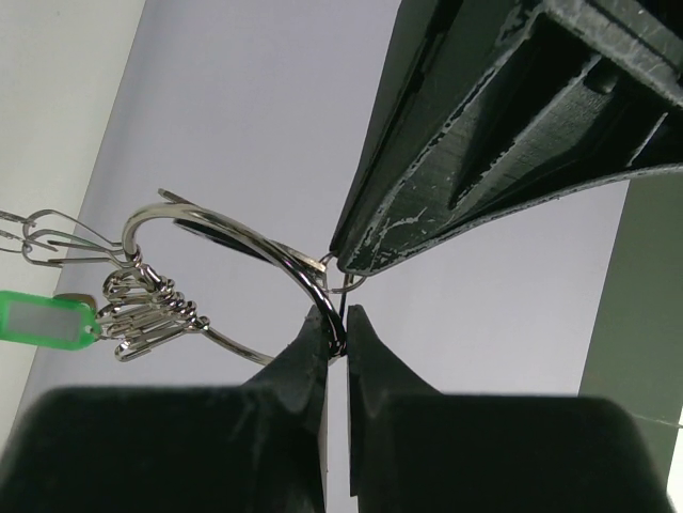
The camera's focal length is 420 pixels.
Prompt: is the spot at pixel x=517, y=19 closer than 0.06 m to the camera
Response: no

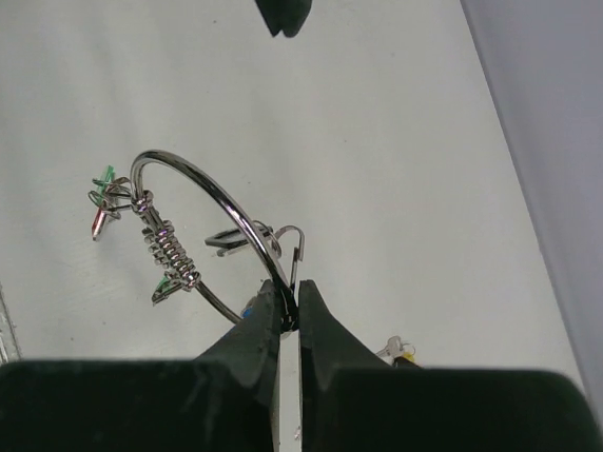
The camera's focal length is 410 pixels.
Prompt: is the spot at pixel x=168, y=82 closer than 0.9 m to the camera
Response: yes

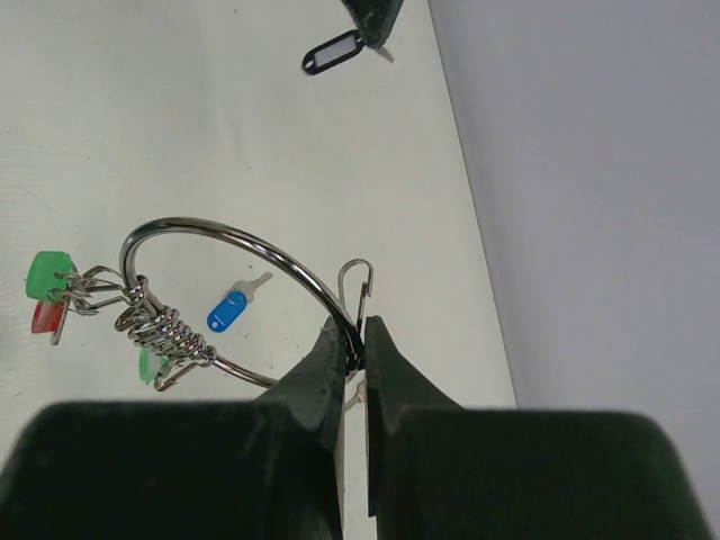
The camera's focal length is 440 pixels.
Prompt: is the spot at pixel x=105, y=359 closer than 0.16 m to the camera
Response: no

